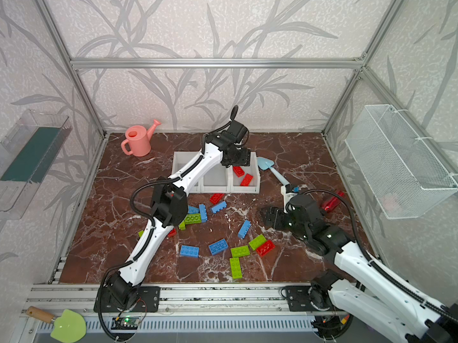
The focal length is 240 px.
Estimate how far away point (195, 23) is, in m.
0.864
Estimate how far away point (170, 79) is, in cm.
103.7
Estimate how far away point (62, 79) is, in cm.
94.5
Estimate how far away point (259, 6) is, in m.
0.824
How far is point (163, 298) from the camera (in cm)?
76.1
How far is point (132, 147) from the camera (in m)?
1.098
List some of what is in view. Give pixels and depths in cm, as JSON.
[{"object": "blue lego right tilted", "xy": [246, 225], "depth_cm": 87.9}, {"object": "red lego near bin", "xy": [216, 198], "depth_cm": 96.0}, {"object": "blue lego", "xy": [185, 250], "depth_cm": 83.5}, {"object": "blue lego", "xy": [223, 205], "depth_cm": 93.8}, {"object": "white wire mesh basket", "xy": [401, 182], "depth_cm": 78.5}, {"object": "green lego bottom upright", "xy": [235, 262], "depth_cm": 81.0}]
